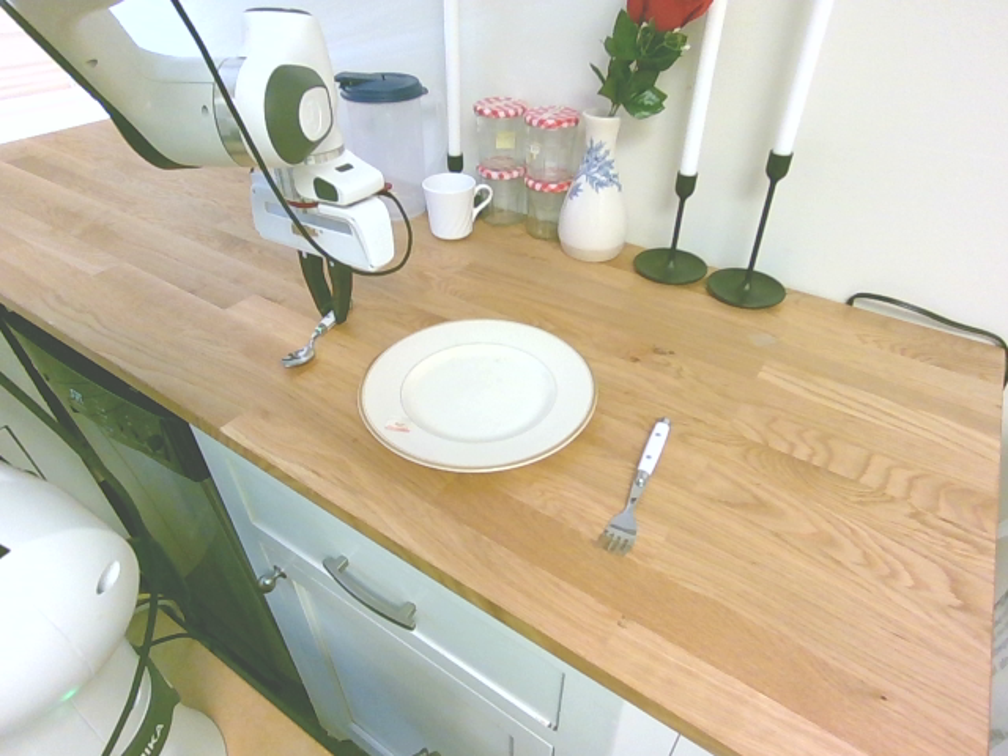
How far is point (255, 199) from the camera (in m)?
0.741
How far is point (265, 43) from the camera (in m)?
0.555
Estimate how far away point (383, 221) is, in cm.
68.0
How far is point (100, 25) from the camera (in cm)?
46.4
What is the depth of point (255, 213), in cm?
75.5
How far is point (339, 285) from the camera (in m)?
0.749
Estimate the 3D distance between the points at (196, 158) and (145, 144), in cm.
4.2
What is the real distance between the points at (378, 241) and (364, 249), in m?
0.018
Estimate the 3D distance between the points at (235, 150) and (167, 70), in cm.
8.4
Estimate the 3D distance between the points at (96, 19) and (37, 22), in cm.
5.0
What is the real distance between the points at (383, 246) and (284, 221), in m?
0.140
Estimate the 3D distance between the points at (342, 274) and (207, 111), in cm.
24.0
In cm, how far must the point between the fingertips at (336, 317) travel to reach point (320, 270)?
6.5
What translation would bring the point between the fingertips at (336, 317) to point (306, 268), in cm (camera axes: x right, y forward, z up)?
-2.8, -3.5, 5.7
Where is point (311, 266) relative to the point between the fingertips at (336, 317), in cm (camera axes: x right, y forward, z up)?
-2.0, -4.2, 5.8
